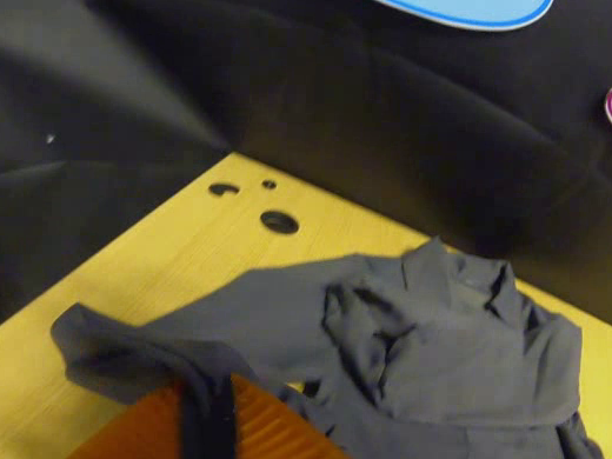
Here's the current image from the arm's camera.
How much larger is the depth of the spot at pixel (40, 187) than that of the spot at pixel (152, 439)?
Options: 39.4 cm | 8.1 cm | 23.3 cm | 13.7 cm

39.4 cm

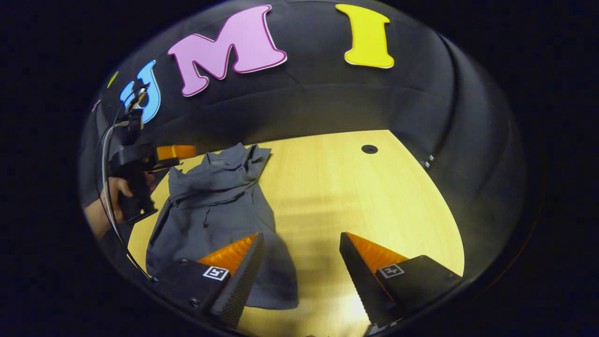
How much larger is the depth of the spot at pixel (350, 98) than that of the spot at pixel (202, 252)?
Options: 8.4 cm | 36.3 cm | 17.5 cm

17.5 cm

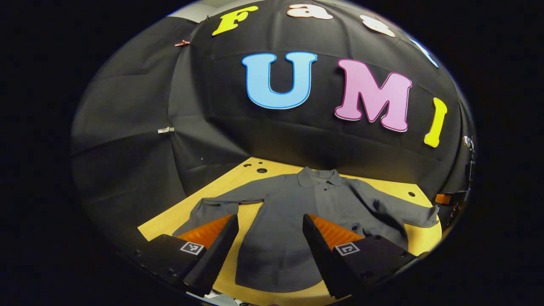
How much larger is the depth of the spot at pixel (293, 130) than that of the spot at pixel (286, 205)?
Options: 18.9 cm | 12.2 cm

18.9 cm

